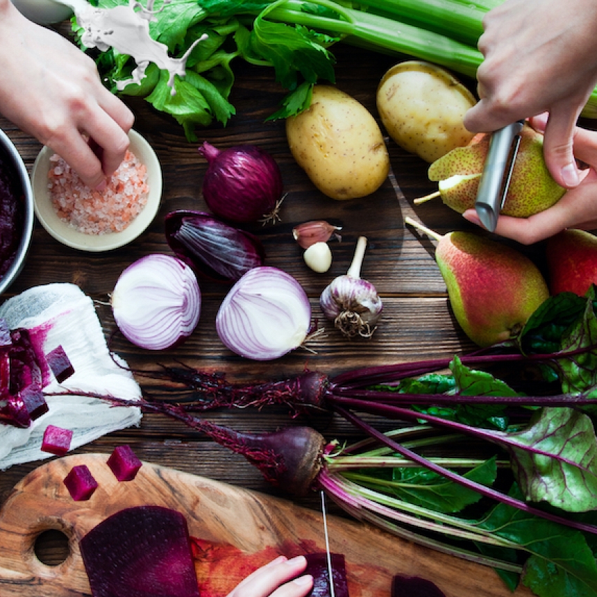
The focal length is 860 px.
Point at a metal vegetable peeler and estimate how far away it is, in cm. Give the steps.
Pixel: (497, 174)
Opposite edges: (484, 228), (512, 123)
Span in pixels = sqrt((512 - 484)^2 + (228 - 123)^2) = 109 px
Actual span ≈ 6.9 cm
Depth = focal length * actual span / span in pixels = 860 * 6.9 / 109 = 54.4 cm
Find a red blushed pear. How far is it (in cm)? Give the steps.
Pixel: (486, 284)
Opposite edges: (409, 218), (524, 325)
Span in pixels = sqrt((524 - 409)^2 + (325 - 218)^2) = 157 px
Actual span ≈ 11.1 cm
Depth = focal length * actual span / span in pixels = 860 * 11.1 / 157 = 60.8 cm
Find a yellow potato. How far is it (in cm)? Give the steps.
Pixel: (339, 145)
Opposite edges: (314, 89), (369, 193)
Span in pixels = sqrt((369 - 314)^2 + (193 - 89)^2) = 118 px
Actual span ≈ 8.4 cm
Depth = focal length * actual span / span in pixels = 860 * 8.4 / 118 = 61.2 cm
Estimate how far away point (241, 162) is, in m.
0.62
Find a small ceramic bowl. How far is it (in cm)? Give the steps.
Pixel: (97, 239)
Opposite edges: (37, 218), (160, 187)
Span in pixels = sqrt((160 - 37)^2 + (218 - 187)^2) = 127 px
Actual span ≈ 9.2 cm
Depth = focal length * actual span / span in pixels = 860 * 9.2 / 127 = 62.3 cm
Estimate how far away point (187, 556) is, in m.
0.61
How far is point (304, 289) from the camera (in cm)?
64.9
